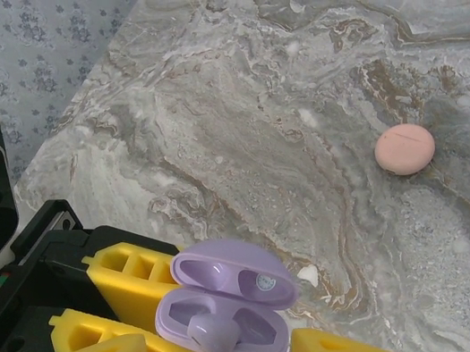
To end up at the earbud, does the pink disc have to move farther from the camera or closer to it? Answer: closer
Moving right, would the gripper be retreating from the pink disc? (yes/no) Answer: no
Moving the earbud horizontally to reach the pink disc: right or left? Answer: right
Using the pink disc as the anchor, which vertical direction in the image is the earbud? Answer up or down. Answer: down
